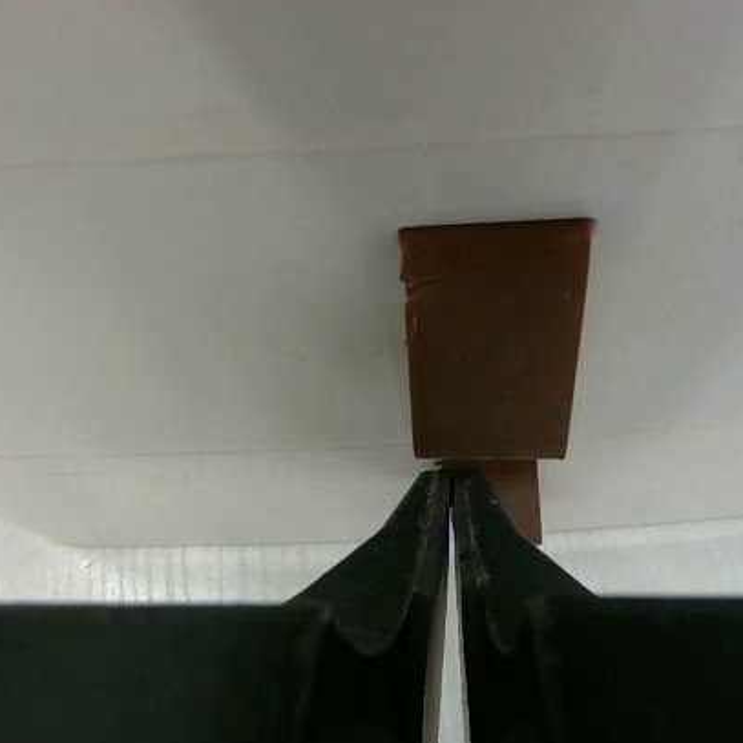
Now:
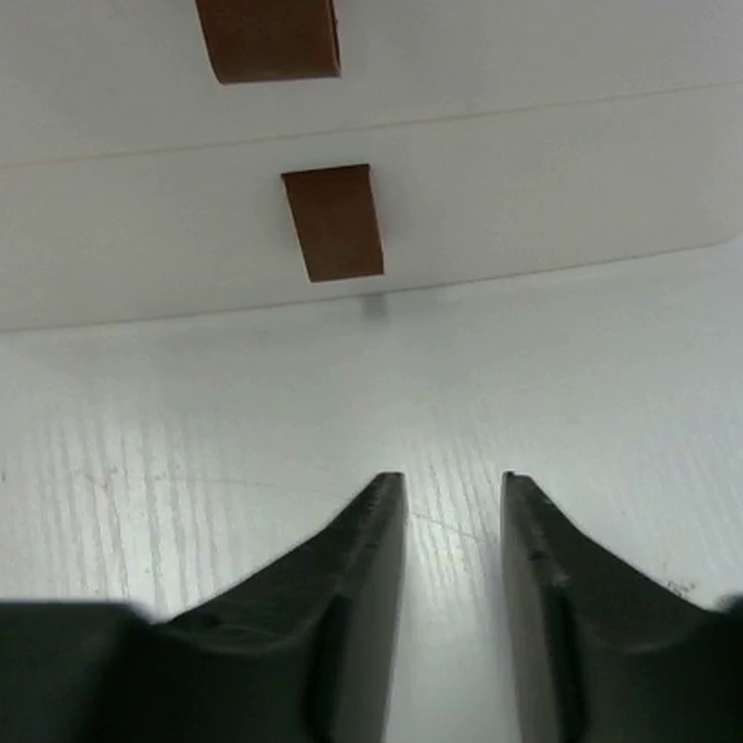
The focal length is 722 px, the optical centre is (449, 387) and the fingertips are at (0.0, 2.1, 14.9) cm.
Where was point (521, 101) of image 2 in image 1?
[720, 422]
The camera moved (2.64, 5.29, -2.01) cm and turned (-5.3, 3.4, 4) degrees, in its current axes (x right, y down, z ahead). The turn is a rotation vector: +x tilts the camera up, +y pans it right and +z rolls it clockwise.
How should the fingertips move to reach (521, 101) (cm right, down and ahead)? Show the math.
Match in image 1: (720, 422)
Lens distortion: small
Without the rotation = (720, 422) rotated by (5.3, -3.4, -4) degrees = (672, 338)
Parallax in y = 338 − 101 = 237 px
Pixels from centre = 338 − 387 = -49 px
Depth = (focal length × move down − pixels from centre × move ahead) / parallax = (722 × 5.29 − (-49) × (-2.01)) / 237 = (3819.38 − 98.49) / 237 = 3720.89 / 237 = 15.7 cm
Right of the camera = (x − centre x) × depth / focal length = (521 − 449) × 15.7 / 722 = 1.6 cm
Down from the camera = (y − centre y) × depth / focal length = (101 − 387) × 15.7 / 722 = -6.2 cm
Offset = (right, down, depth) − fingertips = (1.6, -6.2, 15.7) − (0.0, 2.1, 14.9) = (1.6, -8.3, 0.8) cm
Would closing now pinch that exact spot? no
